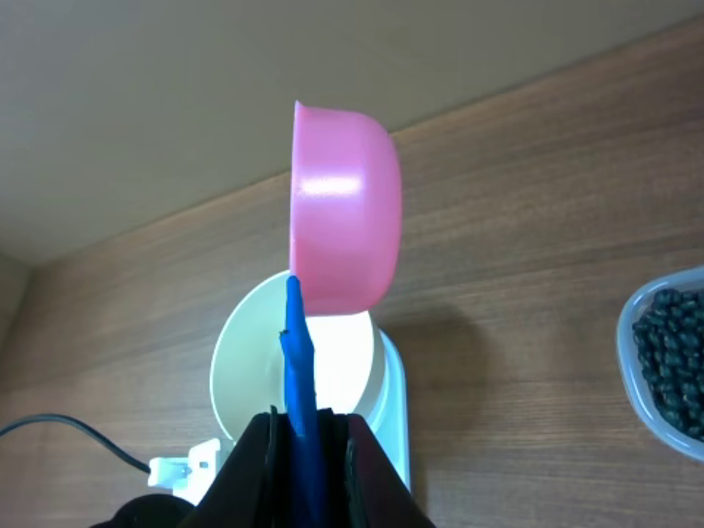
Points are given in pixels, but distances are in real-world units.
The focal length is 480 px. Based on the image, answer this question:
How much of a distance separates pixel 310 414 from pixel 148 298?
70.2 cm

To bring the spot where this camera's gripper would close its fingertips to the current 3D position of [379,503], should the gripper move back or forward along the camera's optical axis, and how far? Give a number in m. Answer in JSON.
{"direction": "back", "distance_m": 0.033}

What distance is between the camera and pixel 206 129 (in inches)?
24.24

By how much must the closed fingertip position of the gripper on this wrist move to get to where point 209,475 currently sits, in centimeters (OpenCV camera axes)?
(-10.0, 12.5, 25.5)

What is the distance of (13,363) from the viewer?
830 mm

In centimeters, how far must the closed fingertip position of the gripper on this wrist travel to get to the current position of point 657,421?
27.8

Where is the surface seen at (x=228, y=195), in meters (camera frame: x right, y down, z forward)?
(-0.195, -0.107, 0.731)

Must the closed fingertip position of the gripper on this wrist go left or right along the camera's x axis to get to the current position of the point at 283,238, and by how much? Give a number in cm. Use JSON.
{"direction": "left", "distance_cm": 8.3}

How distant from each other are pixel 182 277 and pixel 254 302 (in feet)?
0.934

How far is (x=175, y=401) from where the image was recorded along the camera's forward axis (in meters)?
0.588

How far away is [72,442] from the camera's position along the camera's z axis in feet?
2.128

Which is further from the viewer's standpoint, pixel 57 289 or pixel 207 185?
pixel 57 289

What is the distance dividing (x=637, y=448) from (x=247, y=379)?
1.060 ft

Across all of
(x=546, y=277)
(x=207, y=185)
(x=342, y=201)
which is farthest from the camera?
(x=207, y=185)

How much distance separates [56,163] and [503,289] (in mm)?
649

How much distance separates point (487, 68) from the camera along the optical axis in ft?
1.749

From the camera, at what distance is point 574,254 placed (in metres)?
0.435

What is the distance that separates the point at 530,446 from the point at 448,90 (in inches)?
15.31

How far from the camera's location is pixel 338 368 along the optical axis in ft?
1.470

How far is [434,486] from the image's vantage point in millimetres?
403

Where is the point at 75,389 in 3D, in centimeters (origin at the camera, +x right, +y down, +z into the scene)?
(-43.0, 19.5, 70.2)

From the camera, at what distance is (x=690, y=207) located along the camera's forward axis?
16.08 inches

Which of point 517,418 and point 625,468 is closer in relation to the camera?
point 625,468

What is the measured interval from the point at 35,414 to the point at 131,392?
23.2cm

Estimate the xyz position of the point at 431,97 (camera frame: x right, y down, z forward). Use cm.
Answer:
(9.3, -19.7, 57.0)

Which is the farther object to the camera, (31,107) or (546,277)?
(31,107)

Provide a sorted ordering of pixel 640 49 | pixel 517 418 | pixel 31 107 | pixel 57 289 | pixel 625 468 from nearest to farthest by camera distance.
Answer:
pixel 625 468, pixel 517 418, pixel 640 49, pixel 31 107, pixel 57 289
